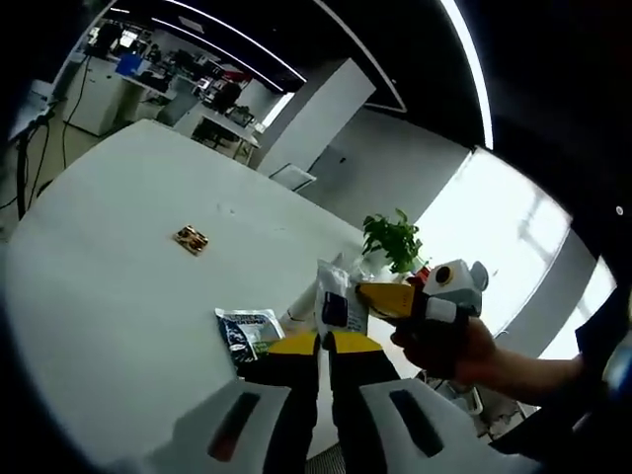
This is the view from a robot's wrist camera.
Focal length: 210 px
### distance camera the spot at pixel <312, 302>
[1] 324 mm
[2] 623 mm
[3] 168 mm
1

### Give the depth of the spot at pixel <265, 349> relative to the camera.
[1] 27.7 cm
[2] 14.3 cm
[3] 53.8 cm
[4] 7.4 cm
1

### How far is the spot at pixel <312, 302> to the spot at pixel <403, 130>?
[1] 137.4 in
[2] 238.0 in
1

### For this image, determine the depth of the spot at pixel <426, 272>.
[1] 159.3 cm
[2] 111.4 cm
1

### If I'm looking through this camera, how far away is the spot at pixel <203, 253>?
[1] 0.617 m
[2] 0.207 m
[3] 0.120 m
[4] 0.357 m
4

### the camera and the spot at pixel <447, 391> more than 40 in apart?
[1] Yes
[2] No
1

